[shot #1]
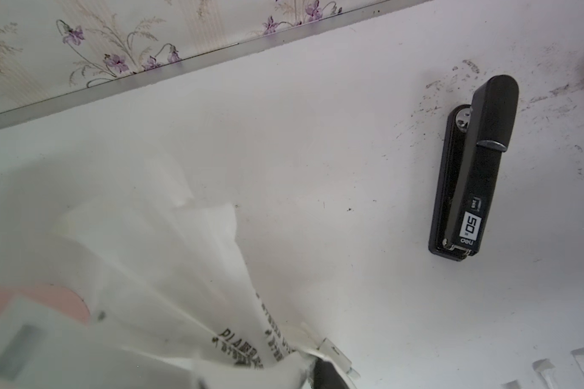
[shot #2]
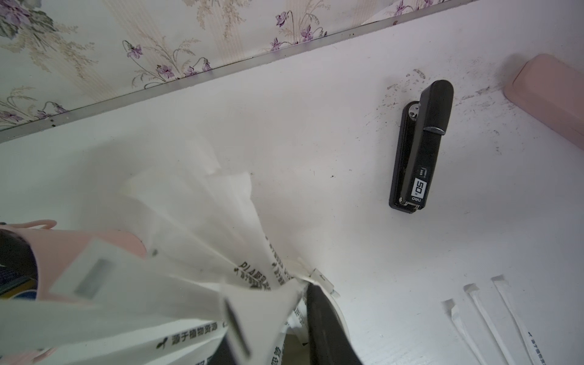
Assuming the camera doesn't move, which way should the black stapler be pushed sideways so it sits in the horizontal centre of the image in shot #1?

left

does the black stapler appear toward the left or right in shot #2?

right

